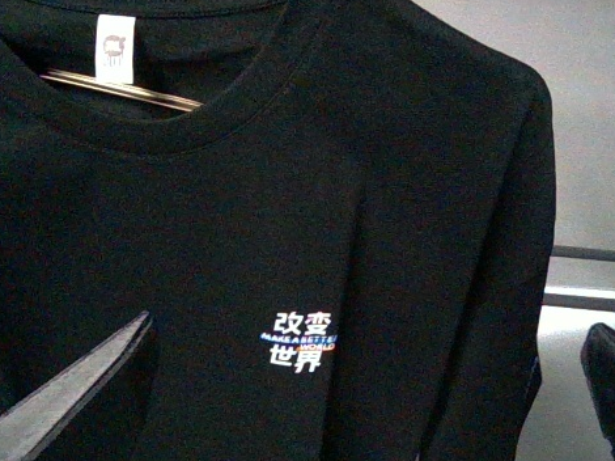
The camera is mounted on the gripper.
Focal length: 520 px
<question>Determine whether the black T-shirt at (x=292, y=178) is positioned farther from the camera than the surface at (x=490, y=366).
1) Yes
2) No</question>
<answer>2</answer>
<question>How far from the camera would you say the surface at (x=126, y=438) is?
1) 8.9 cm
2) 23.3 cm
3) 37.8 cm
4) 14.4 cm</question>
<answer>1</answer>
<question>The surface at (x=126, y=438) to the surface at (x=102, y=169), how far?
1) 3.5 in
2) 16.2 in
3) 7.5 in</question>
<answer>3</answer>
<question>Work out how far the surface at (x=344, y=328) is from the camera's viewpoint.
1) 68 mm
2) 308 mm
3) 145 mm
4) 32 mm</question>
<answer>2</answer>
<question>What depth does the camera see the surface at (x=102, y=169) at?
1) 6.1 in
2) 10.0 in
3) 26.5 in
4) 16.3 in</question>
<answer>2</answer>
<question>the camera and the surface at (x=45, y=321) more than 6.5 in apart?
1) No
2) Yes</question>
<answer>2</answer>
